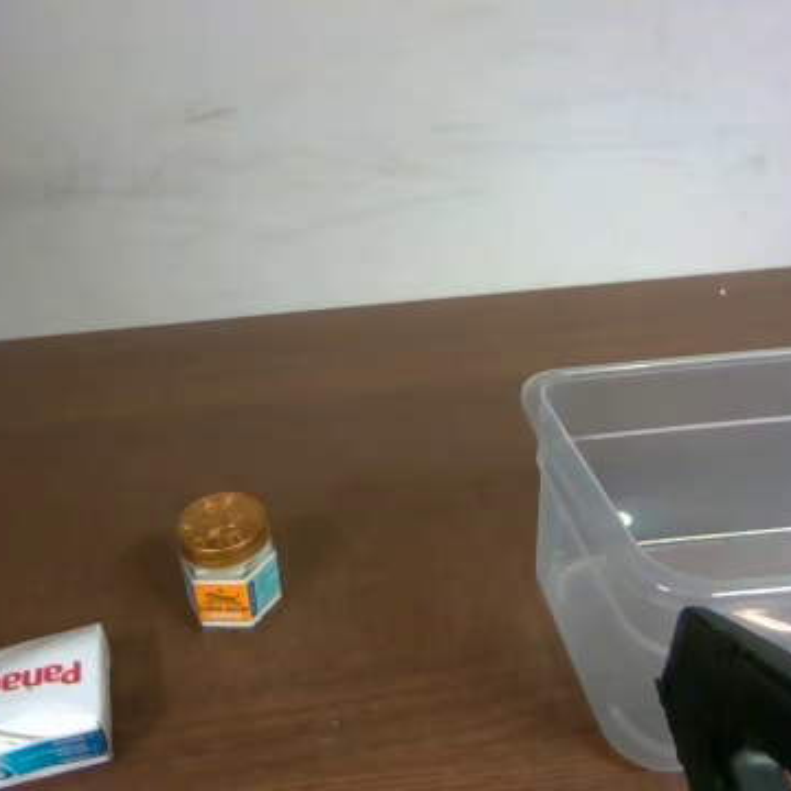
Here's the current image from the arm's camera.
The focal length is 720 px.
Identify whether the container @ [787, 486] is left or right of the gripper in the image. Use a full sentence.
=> To line up with the container @ [787, 486], the gripper must shift right.
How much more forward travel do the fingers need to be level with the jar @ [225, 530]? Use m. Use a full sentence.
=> The forward offset of the jar @ [225, 530] from the gripper's fingertips along the approach axis is 0.171 meters.
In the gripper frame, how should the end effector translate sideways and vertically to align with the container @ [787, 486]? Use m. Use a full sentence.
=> The alignment correction needed for the container @ [787, 486] in the gripper's own frame is 0.213 meters to the right and 0.109 meters down.
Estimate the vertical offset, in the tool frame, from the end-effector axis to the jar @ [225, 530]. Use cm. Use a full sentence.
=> The gripper's vertical error to the jar @ [225, 530], expressed in its own frame, is 10.8 centimeters down.
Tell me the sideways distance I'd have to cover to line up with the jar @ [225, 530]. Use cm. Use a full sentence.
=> The side-to-side move that centers the gripper on the jar @ [225, 530] is 4.2 centimeters to the left.
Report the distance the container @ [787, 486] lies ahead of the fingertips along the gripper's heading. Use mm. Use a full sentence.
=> For the fingertips to be even with the container @ [787, 486], the arm must advance 205 millimeters.
